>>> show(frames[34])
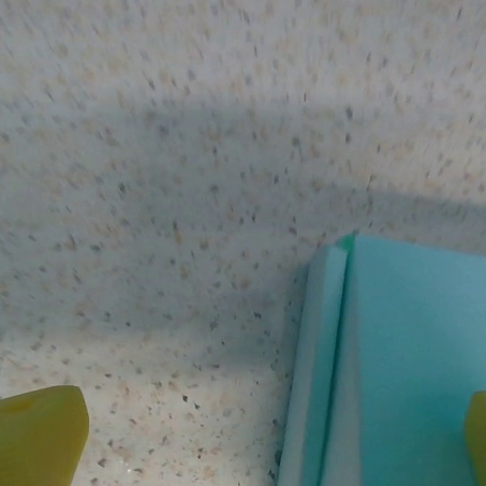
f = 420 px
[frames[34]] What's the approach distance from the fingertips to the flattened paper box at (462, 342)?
2.5 cm
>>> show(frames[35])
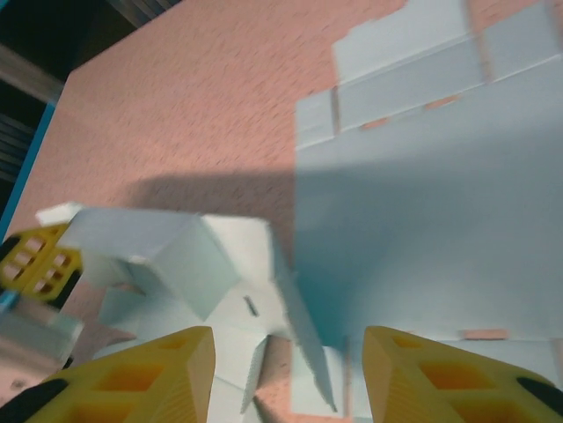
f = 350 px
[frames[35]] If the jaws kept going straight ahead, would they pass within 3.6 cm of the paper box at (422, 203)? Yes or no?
no
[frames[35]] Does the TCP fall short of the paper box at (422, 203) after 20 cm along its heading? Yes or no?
no
